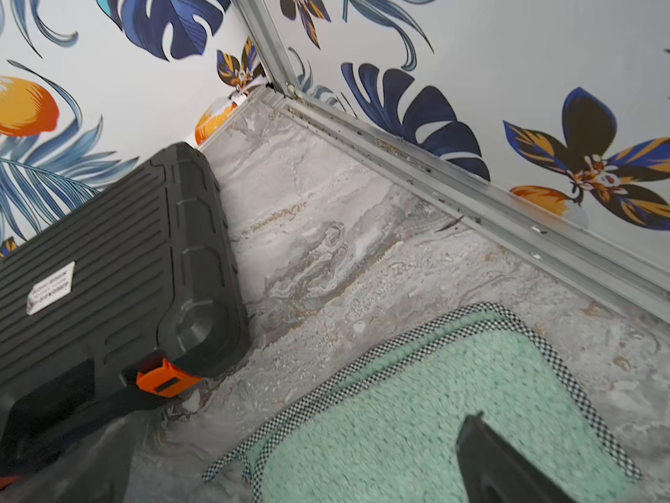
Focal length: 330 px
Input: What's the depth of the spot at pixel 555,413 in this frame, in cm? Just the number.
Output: 22.9
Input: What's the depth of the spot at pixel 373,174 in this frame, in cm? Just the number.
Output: 38.0
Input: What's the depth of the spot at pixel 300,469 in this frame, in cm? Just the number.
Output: 25.4
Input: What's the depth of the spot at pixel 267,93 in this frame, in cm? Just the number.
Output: 54.2
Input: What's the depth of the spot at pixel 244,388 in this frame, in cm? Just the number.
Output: 30.1
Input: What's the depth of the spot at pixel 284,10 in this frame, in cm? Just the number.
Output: 43.3
